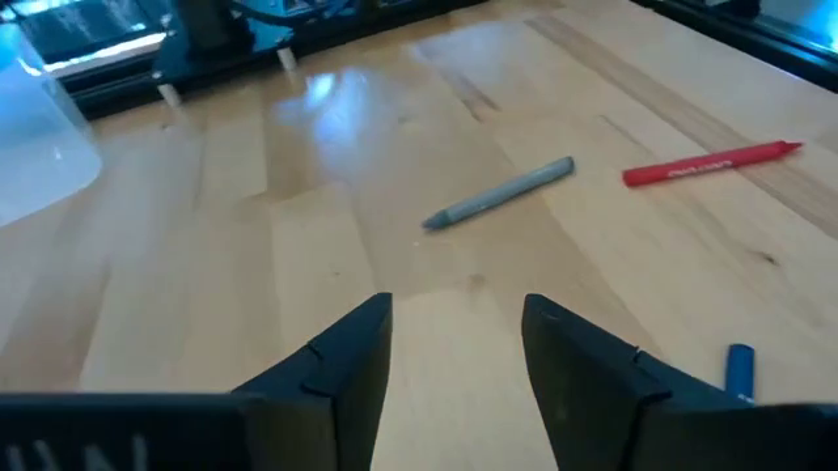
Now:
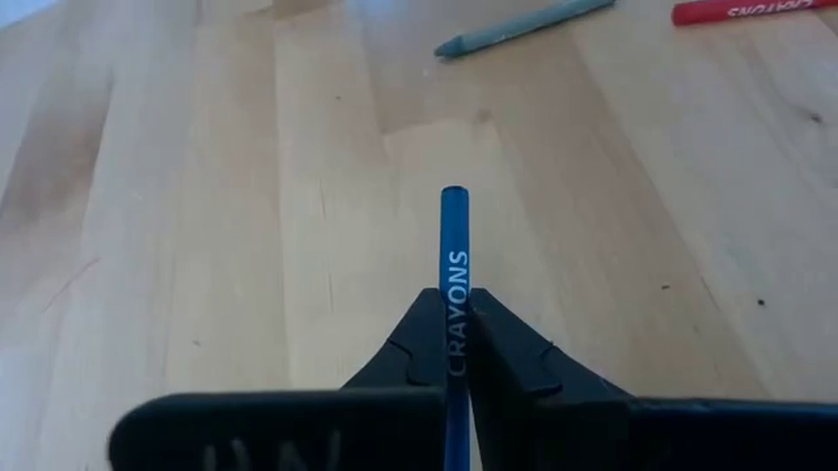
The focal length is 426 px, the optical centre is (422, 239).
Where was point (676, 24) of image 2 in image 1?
[628, 185]
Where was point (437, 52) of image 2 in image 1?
[424, 225]
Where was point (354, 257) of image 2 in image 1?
hidden
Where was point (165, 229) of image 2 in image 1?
hidden
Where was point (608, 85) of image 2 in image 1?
[583, 243]
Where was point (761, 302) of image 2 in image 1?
hidden
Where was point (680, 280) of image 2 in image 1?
hidden
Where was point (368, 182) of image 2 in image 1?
hidden
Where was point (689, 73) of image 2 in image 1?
[651, 227]
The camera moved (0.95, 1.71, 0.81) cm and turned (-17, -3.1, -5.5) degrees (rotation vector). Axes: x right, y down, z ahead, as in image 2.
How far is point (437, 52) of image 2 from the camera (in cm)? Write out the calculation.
Match in image 1: (424, 225)
Lens distortion: small
Corrected for the turn = (424, 225) rotated by (17, 3.1, 5.5) degrees = (456, 95)
Disparity in y = 95 - 52 = 43 px
Pixels from centre = 95 - 239 = -144 px
Depth = (focal length * move down - pixels from centre * move ahead) / disparity = (426 * 1.71 - (-144) * 0.81) / 43 = (728.46 - (-116.64)) / 43 = 845.1 / 43 = 19.7 cm
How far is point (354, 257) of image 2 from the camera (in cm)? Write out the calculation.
Match in image 1: hidden, so can't triangulate
Estimated depth ≈ 15.8 cm
